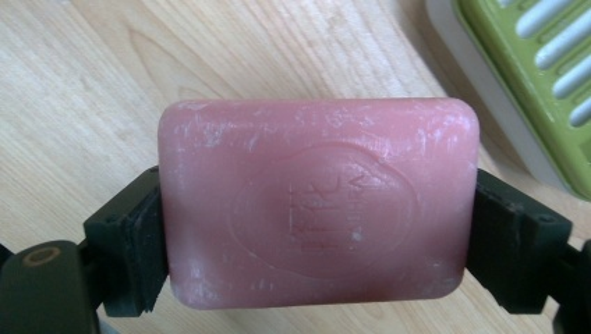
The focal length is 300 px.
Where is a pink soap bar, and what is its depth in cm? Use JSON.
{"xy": [318, 188], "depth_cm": 6.5}
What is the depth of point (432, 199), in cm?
6.9
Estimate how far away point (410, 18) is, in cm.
13.5
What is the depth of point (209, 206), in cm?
6.6
